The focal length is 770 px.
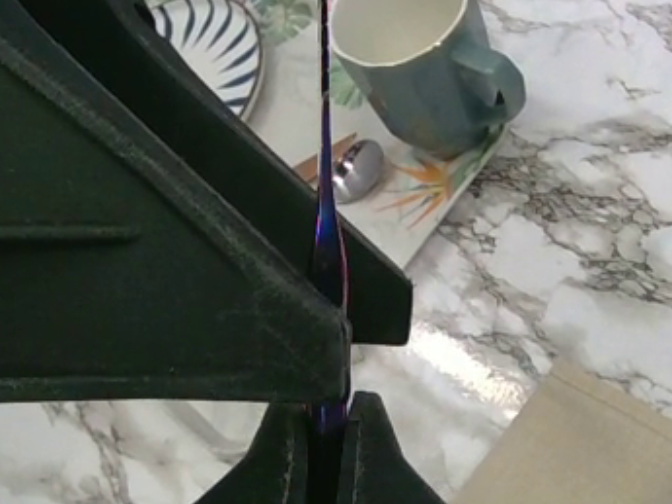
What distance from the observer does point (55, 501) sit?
1.755ft

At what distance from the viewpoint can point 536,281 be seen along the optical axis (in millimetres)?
447

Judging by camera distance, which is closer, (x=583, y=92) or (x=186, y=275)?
(x=186, y=275)

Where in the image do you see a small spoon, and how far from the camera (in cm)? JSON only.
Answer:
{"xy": [359, 168], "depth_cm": 51.8}

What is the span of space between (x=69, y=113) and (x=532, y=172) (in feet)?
1.333

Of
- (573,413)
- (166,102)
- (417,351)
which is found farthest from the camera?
(417,351)

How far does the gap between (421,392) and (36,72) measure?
1.211 ft

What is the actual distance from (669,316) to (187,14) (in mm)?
476

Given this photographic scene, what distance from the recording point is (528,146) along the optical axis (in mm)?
490

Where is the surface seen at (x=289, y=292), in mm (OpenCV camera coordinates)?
(-6, 6, 107)

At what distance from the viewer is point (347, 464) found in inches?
4.09

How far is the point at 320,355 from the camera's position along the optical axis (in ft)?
0.350

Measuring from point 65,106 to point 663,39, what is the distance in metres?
0.460

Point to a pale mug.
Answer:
(421, 45)

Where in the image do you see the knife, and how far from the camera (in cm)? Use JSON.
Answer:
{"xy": [330, 246], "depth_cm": 12.8}

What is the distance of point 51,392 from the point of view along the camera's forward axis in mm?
110

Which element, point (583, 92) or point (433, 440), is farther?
point (583, 92)

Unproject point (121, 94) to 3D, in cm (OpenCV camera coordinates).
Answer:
(-3.9, -2.9, 14.5)

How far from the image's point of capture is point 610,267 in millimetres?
430

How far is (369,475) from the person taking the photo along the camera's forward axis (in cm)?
9.9
